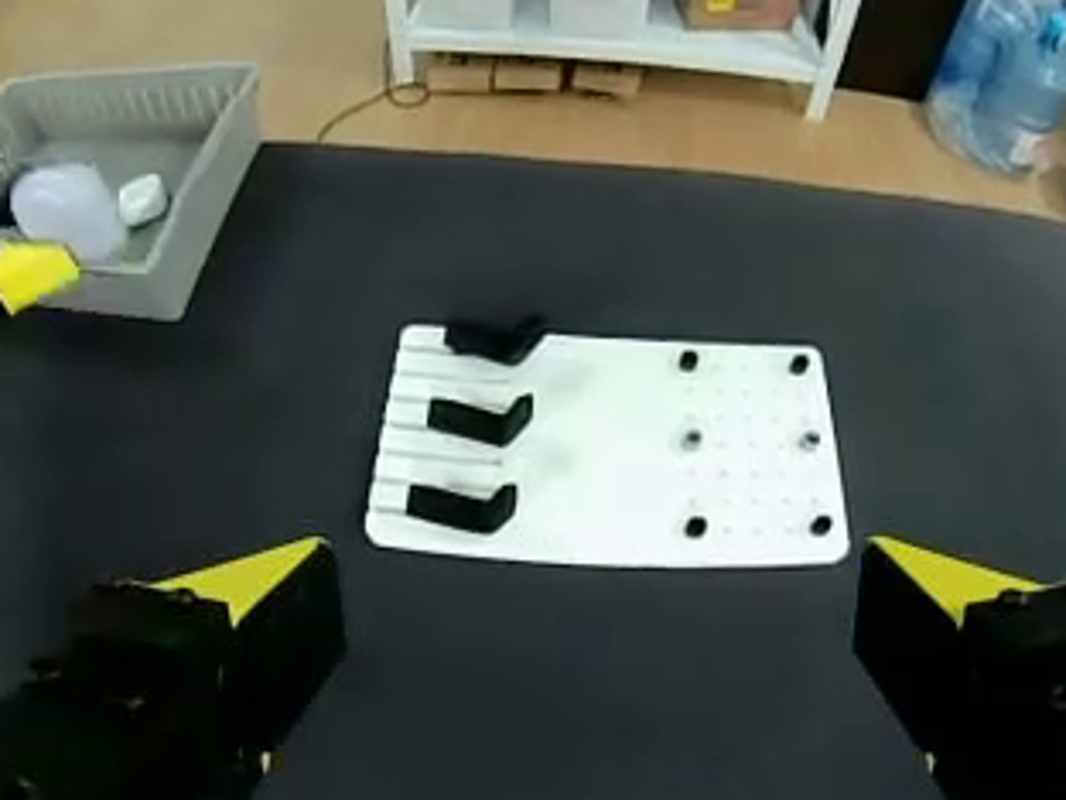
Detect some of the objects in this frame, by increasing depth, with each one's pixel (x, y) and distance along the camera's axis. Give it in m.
white pegboard: [637, 452]; 0.451 m
cardboard box: [507, 73]; 1.846 m
cardboard box: [442, 73]; 1.855 m
cardboard box: [596, 80]; 1.860 m

